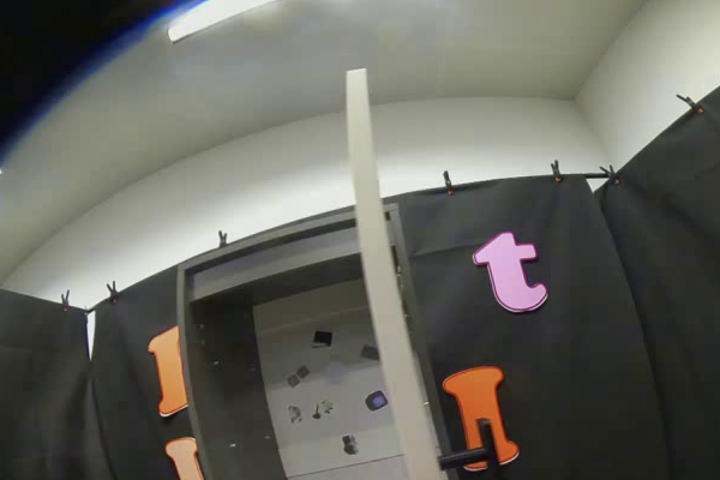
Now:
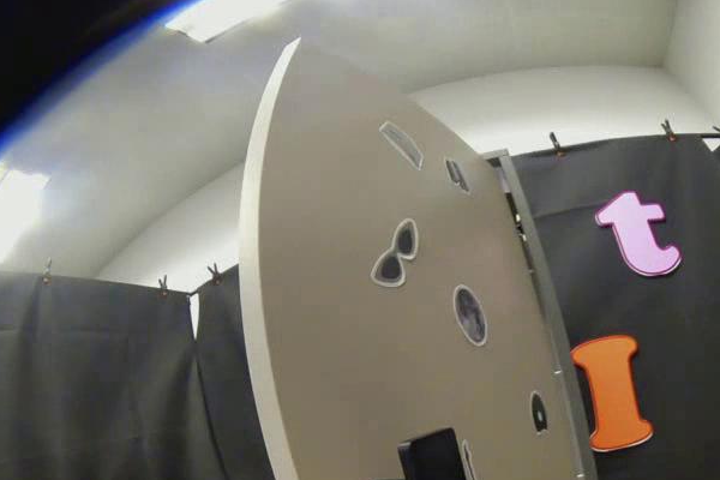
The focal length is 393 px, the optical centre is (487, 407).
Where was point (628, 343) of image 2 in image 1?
[495, 373]
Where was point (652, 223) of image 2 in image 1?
[524, 262]
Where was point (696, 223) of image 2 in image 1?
[565, 262]
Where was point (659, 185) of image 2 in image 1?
[536, 225]
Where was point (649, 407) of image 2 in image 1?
[515, 429]
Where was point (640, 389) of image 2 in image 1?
[506, 414]
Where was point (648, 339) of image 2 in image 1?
[514, 368]
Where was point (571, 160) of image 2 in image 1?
[459, 199]
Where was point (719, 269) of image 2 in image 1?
[582, 304]
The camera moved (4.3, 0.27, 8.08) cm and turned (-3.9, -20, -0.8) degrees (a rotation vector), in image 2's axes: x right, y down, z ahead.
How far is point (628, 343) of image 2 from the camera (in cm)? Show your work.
Same point in image 1: (495, 373)
Lens distortion: too large to triangulate
Depth by eye ≈ 93.9 cm
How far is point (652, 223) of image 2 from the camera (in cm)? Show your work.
Same point in image 1: (524, 262)
Lens distortion: too large to triangulate
Depth by eye ≈ 89.0 cm
